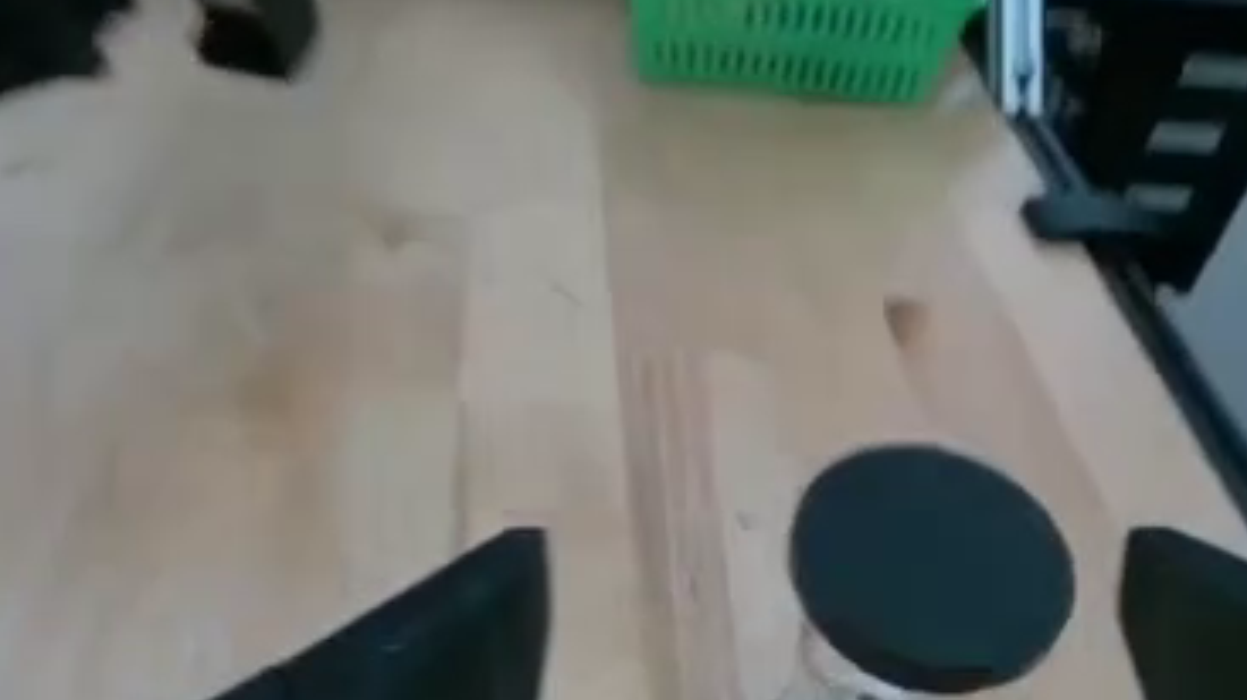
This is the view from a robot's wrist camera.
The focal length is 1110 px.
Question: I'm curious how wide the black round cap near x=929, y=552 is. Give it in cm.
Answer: Around 4.5 cm.

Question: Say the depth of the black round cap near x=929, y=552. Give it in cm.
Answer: Around 17.6 cm.

